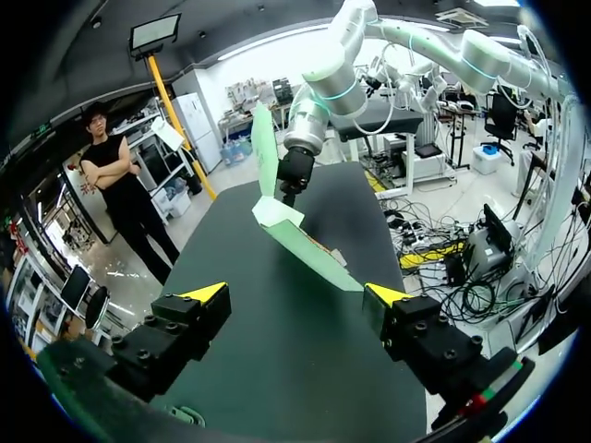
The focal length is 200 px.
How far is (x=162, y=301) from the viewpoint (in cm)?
6.8

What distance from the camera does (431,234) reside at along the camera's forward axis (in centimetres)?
119.6

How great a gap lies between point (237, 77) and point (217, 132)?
154.5 centimetres

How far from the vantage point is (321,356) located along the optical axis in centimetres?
27.1

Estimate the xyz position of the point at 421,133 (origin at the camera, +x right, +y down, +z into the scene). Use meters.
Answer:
(1.257, -0.842, 1.549)

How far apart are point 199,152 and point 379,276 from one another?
14.197 ft

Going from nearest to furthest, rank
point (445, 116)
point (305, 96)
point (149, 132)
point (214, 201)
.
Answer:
point (305, 96), point (214, 201), point (149, 132), point (445, 116)

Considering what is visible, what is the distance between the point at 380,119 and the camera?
3.956 feet

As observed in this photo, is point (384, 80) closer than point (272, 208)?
No

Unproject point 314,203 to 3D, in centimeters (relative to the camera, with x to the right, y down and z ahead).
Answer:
(5.5, -4.2, 61.8)

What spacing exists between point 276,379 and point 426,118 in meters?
2.158

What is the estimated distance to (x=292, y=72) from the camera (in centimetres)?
373.6

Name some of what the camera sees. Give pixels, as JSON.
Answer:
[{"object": "box", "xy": [295, 242]}]

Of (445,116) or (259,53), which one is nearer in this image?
(445,116)

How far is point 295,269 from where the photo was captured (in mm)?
441

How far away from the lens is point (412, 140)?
1.289 metres

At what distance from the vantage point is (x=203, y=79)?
11.793 feet

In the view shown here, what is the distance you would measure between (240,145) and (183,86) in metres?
2.501
